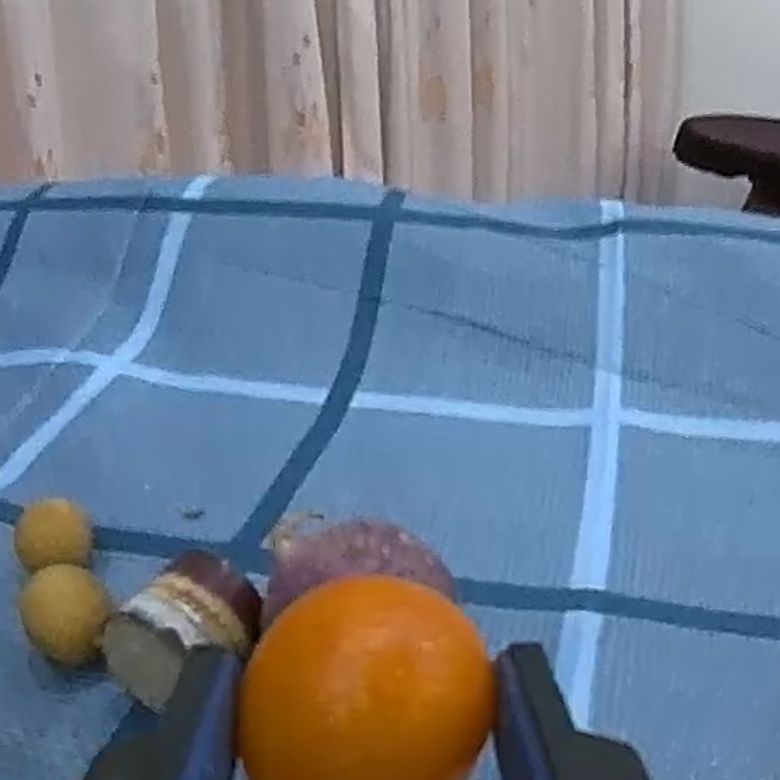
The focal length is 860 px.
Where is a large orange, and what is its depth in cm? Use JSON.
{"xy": [365, 706], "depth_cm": 10.5}
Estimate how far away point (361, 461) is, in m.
0.307
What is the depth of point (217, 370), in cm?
36.4
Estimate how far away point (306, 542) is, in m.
0.191
